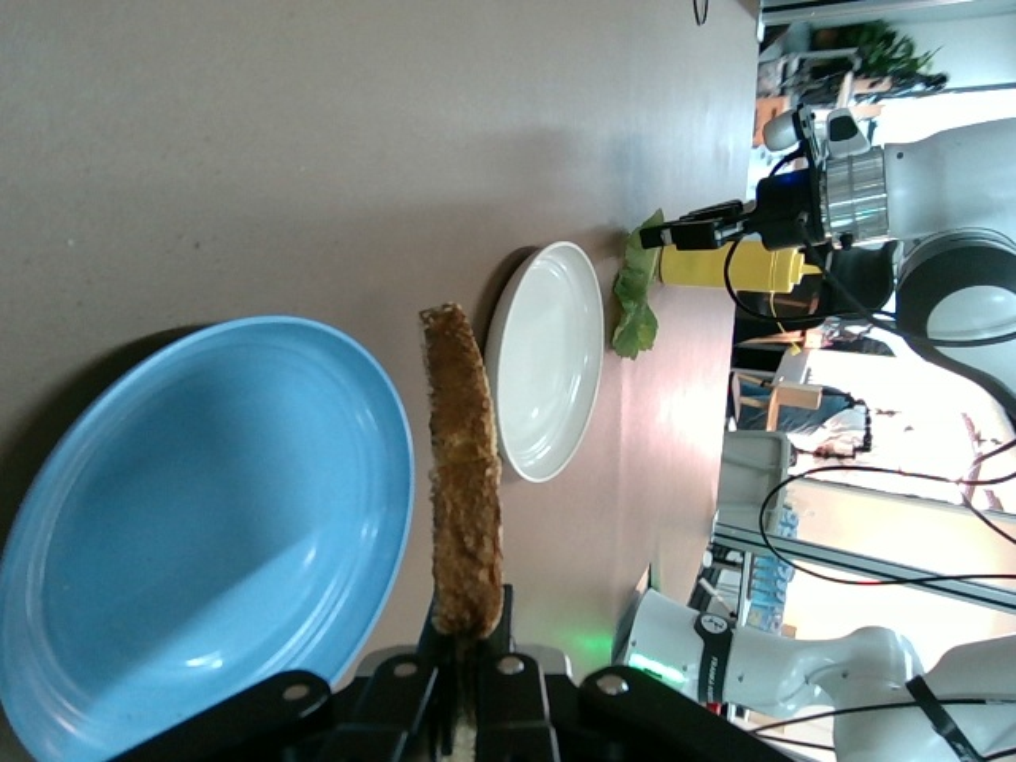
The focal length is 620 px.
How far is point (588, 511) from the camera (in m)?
0.707
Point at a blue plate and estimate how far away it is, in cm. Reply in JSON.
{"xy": [207, 543], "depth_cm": 25.8}
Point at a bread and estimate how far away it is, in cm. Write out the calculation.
Location: (464, 432)
Edges: (457, 305), (470, 639)
Size in pixels = sqrt((470 - 457)**2 + (639 - 305)**2) = 334 px
Real size ~ 7.9 cm
Distance = focal length * real size / size in pixels = 620 * 7.9 / 334 = 14.7 cm
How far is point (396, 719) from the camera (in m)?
0.097
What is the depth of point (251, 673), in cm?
27.9
